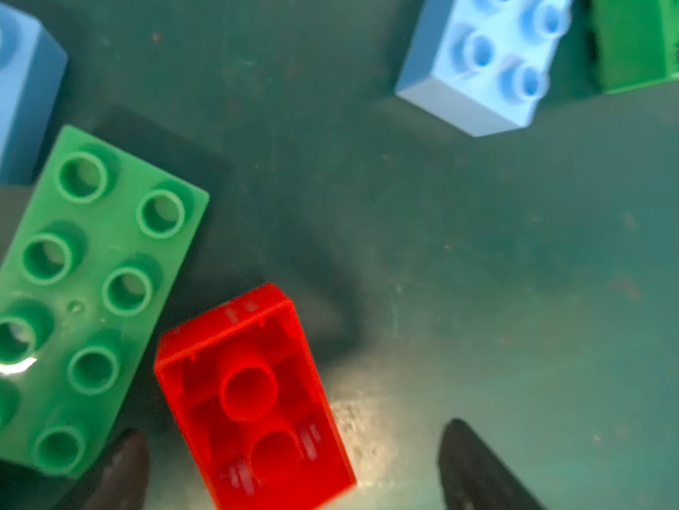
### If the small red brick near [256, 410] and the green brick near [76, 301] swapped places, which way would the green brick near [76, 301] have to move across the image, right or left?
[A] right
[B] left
A

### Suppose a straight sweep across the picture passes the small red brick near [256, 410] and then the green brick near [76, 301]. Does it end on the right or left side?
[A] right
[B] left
B

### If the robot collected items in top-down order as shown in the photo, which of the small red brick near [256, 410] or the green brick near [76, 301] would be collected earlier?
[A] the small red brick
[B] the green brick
B

